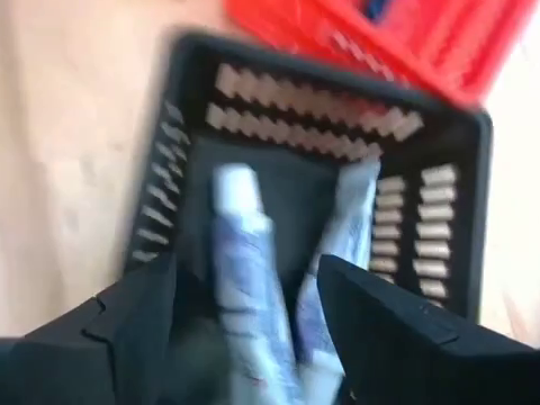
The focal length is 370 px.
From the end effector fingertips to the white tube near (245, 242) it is 3 centimeters.
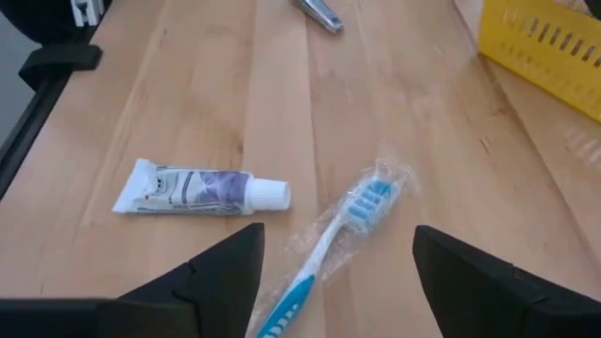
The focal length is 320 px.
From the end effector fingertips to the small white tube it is 10 centimeters.
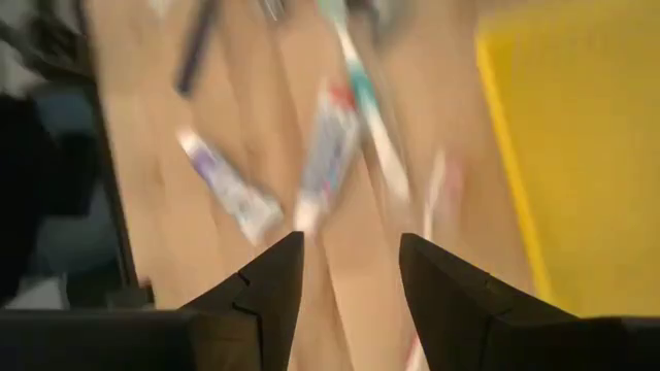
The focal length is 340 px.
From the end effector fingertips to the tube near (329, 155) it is 12 centimeters.
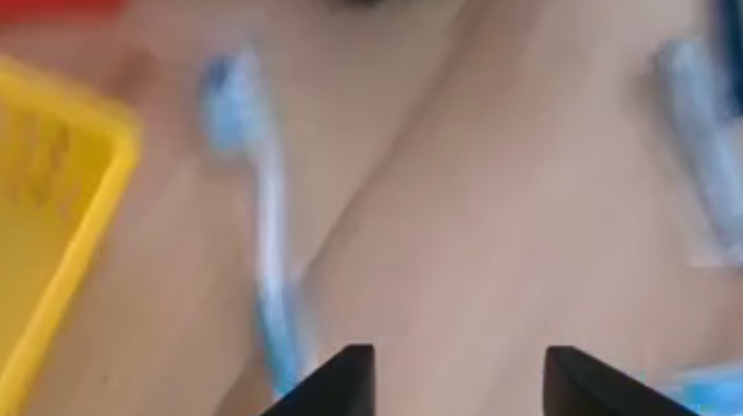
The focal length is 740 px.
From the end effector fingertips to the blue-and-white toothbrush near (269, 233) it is 12 centimeters.
